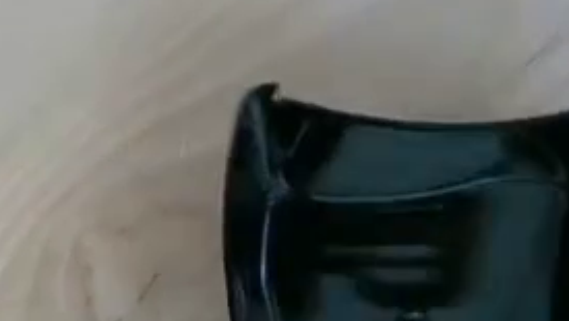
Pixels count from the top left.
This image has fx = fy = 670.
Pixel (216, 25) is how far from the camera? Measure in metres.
about 0.129 metres
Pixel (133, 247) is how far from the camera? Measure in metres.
about 0.135 metres
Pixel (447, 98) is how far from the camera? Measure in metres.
about 0.137 metres
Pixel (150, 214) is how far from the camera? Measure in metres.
about 0.134 metres
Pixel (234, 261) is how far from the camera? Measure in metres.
about 0.125 metres
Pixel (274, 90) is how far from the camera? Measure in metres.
about 0.130 metres
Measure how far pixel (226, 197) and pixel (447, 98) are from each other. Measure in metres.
about 0.047 metres
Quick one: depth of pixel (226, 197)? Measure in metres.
about 0.127 metres
